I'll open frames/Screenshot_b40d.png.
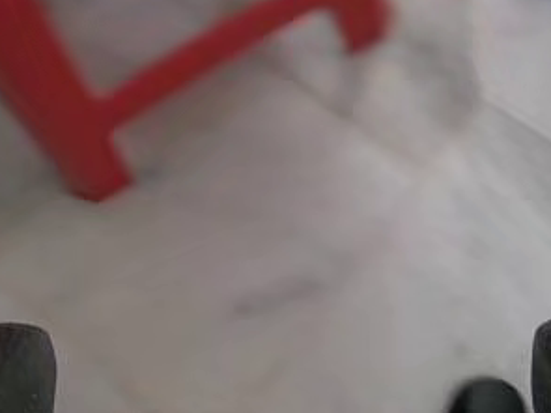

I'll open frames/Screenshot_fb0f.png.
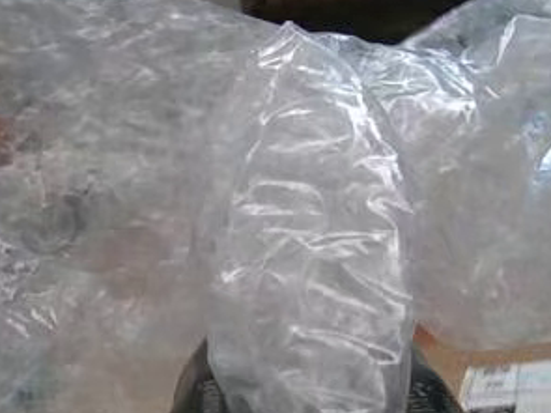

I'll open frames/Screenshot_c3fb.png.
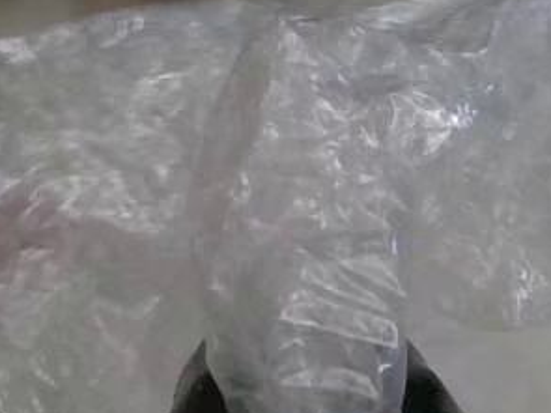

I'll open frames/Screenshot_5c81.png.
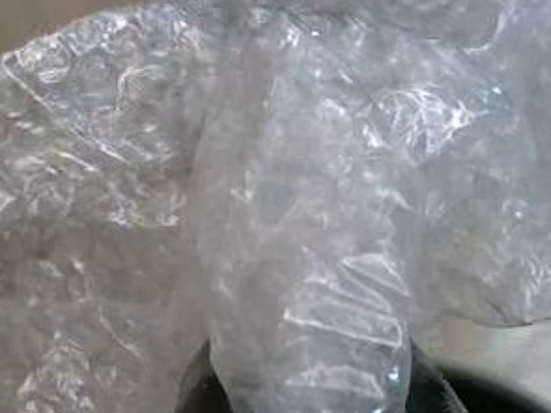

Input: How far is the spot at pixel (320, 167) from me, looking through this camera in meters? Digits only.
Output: 0.078
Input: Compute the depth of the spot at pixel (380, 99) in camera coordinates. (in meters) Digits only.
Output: 0.089
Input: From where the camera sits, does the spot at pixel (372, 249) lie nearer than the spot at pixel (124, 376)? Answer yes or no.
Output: Yes
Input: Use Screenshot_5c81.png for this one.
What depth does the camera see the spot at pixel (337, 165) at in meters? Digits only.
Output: 0.079
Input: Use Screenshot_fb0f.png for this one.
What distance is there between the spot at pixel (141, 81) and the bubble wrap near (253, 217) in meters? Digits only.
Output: 0.045
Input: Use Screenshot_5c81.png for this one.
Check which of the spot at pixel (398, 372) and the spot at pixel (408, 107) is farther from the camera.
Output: spot at pixel (408, 107)
